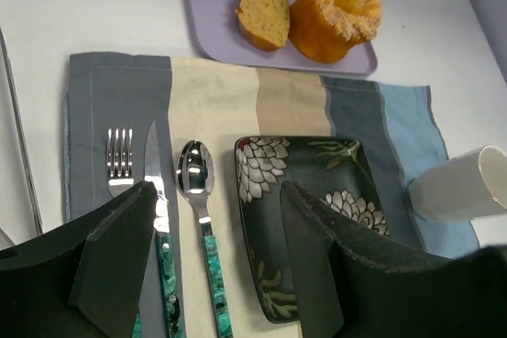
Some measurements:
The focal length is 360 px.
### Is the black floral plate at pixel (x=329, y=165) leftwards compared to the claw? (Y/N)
N

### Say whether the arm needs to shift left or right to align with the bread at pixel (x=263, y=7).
right

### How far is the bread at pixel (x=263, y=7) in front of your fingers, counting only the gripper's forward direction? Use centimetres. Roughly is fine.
around 37 centimetres

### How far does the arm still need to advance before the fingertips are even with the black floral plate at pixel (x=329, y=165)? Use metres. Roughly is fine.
around 0.18 metres

